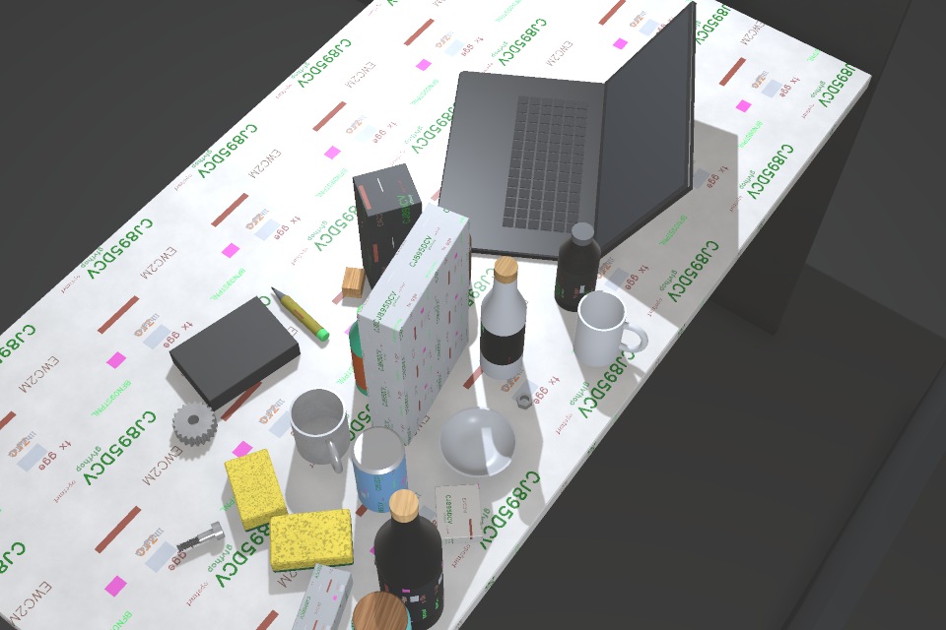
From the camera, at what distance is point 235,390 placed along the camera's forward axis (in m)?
1.66

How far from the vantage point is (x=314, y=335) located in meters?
1.72

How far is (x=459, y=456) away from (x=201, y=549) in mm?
352

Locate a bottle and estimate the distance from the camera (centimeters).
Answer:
[503,323], 157.0 centimeters

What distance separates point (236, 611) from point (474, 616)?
35.30 inches

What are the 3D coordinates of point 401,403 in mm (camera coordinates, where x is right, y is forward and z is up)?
(-90, 1538, -111)

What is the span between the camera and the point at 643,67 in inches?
73.71

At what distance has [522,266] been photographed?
179.4 cm

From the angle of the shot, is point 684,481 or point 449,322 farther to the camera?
point 684,481

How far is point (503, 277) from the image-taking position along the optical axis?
1506mm

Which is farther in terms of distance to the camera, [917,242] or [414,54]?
[917,242]

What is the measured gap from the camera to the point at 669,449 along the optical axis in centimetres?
252.4

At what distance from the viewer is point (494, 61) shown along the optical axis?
2018 millimetres

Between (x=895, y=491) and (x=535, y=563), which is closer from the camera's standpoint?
(x=895, y=491)

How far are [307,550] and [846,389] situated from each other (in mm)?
1482

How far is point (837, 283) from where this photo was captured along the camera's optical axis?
275.3cm

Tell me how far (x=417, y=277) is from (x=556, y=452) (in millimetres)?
348

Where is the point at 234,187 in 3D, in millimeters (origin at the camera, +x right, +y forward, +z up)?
(-366, 1870, 195)

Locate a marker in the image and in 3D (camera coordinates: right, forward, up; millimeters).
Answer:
(302, 315), at (-241, 1726, -1)
